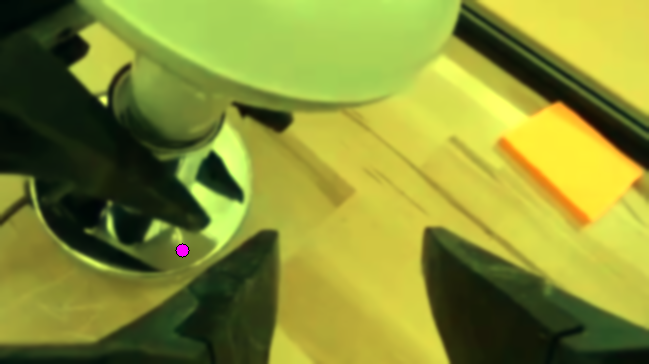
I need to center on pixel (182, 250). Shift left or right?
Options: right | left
left
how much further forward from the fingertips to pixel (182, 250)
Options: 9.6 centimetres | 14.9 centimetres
9.6 centimetres
